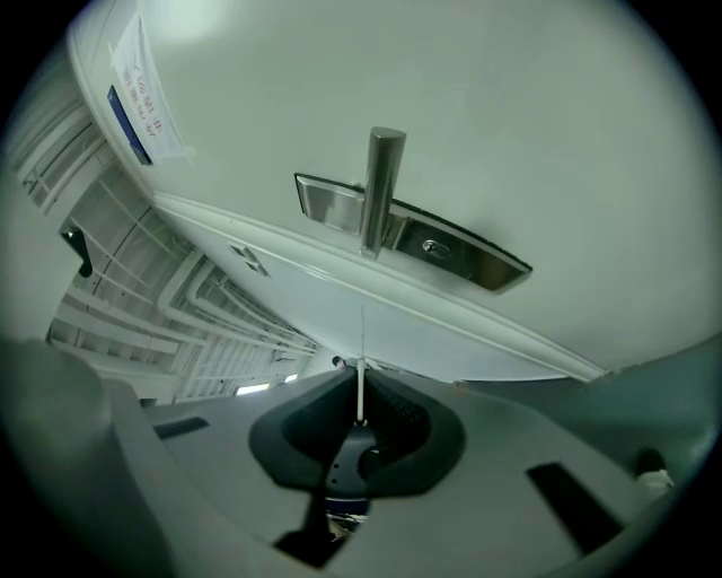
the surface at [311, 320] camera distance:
119.2 cm.
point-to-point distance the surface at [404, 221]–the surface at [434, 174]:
5.9 cm.
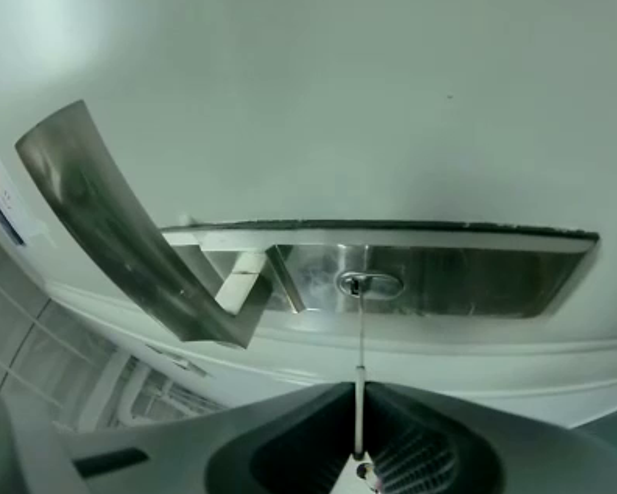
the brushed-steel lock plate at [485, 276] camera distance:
9.7 cm.
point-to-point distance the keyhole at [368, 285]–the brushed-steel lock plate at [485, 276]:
6.3 cm.
